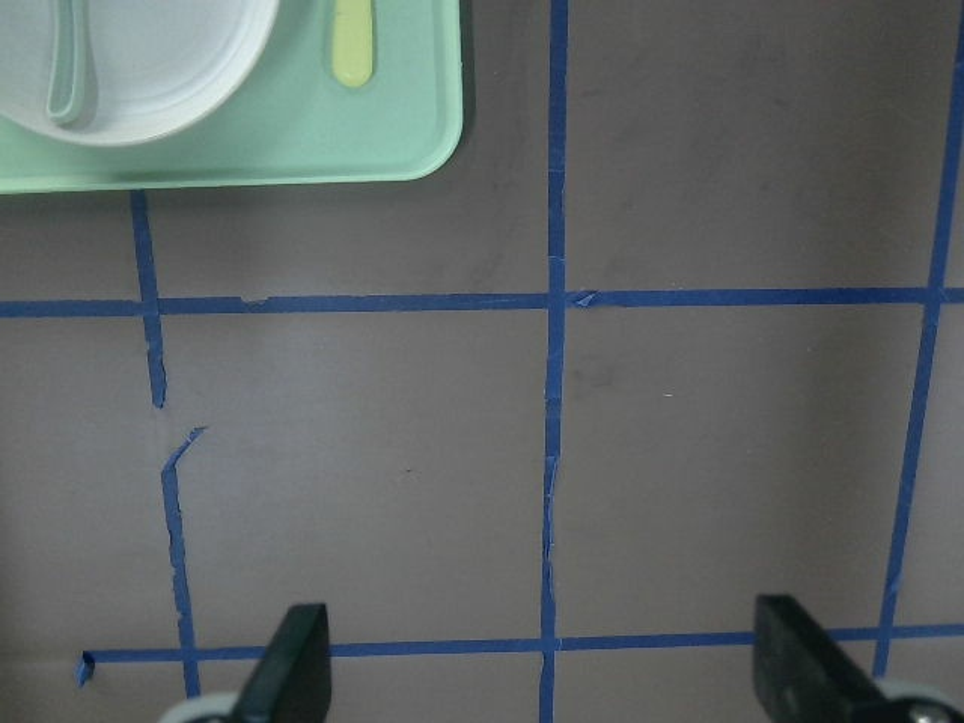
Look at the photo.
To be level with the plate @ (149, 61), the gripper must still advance 238 millimeters.
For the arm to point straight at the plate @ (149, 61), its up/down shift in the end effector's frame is 199 millimeters up.
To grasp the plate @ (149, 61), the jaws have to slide left.
